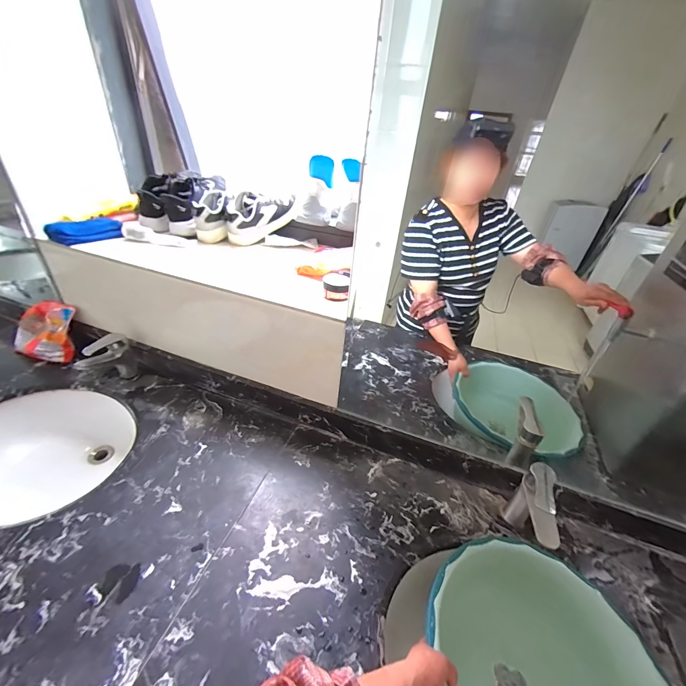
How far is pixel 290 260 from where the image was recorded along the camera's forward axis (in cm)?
109.1

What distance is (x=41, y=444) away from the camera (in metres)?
1.072

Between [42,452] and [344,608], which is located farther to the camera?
[42,452]

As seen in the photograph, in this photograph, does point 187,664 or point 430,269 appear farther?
point 430,269

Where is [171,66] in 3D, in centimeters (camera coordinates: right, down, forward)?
(-54.7, -88.3, 102.1)

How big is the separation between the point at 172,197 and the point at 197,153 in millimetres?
501

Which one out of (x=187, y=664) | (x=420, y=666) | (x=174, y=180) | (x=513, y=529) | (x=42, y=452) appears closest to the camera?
(x=420, y=666)

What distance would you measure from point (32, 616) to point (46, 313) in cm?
85.3

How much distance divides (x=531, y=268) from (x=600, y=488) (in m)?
0.679

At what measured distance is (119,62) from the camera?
88.4 centimetres

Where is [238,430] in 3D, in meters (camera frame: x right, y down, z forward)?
(-0.270, 0.228, 0.826)

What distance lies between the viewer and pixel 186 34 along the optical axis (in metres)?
1.035

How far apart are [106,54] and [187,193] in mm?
383

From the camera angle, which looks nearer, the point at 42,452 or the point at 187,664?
the point at 187,664

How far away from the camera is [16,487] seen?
105.4 cm

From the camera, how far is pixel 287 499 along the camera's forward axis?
689 mm

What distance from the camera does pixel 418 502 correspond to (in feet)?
2.315

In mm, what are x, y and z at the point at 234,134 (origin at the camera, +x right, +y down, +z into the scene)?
(-461, -888, 1362)

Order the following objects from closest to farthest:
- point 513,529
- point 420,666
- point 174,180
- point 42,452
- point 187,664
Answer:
1. point 420,666
2. point 187,664
3. point 513,529
4. point 174,180
5. point 42,452

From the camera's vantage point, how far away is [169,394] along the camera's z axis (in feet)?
2.949

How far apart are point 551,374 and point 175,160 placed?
1.548 metres

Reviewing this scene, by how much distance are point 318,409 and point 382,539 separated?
0.314 m

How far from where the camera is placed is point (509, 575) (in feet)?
2.010
